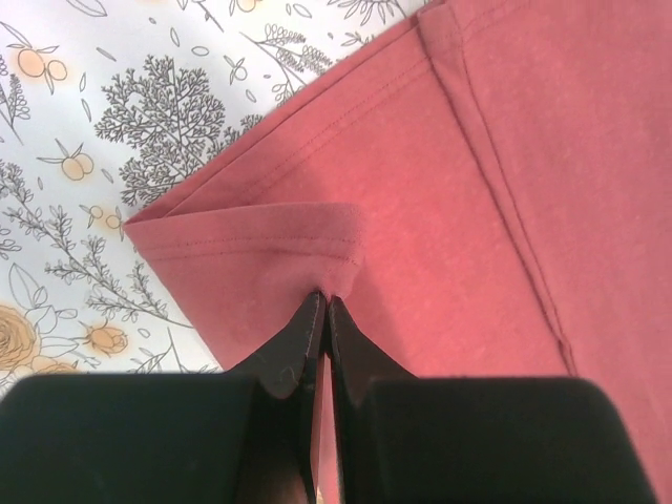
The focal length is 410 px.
the spot at pixel (20,300) z-depth: 0.214 m
distance camera to the spot at pixel (610,257): 0.238 m
farther from viewpoint the spot at pixel (80,143) vs the spot at pixel (625,420): the spot at pixel (625,420)
